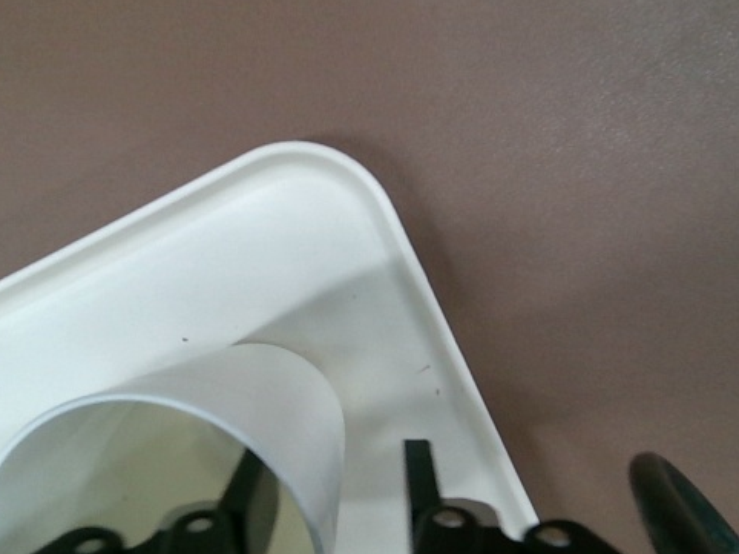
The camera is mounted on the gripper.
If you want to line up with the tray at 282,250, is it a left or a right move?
Left.
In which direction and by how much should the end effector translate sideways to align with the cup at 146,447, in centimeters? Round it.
6 cm to the left.
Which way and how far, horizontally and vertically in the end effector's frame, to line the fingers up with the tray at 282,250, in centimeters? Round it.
2 cm to the left and 6 cm up.
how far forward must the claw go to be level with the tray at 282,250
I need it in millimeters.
35 mm.
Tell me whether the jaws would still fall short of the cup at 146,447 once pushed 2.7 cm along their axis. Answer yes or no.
No.
